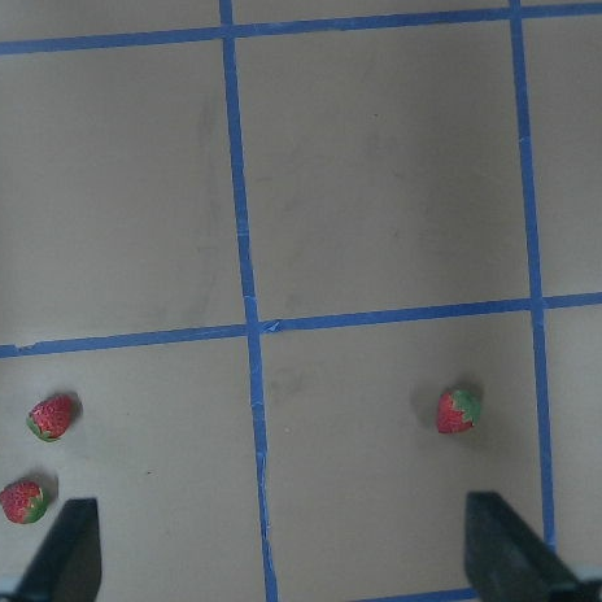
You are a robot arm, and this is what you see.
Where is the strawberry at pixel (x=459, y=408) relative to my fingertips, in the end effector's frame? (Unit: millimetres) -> 161 mm right, 64 mm down and 305 mm forward
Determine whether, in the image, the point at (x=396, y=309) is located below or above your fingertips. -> Above
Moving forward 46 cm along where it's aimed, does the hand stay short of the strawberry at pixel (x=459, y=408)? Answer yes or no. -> No
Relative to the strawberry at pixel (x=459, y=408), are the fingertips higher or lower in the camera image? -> Lower
